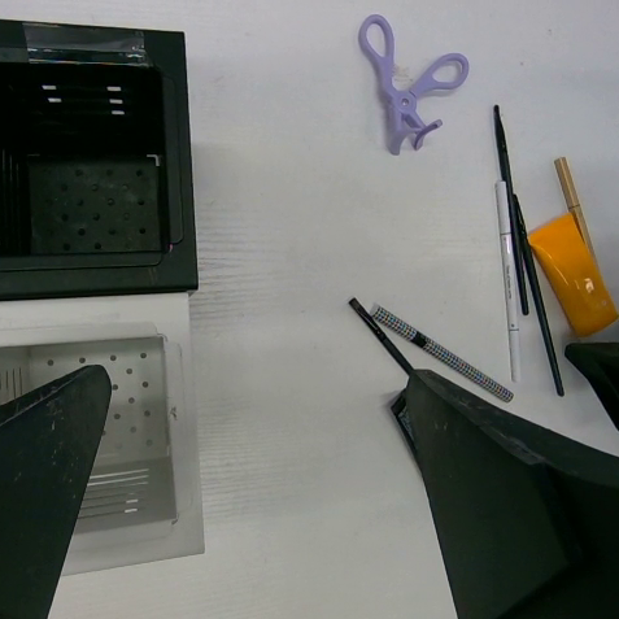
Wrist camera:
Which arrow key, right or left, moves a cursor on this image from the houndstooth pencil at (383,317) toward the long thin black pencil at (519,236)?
Right.

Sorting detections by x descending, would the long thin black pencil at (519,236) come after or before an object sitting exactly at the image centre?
Before.

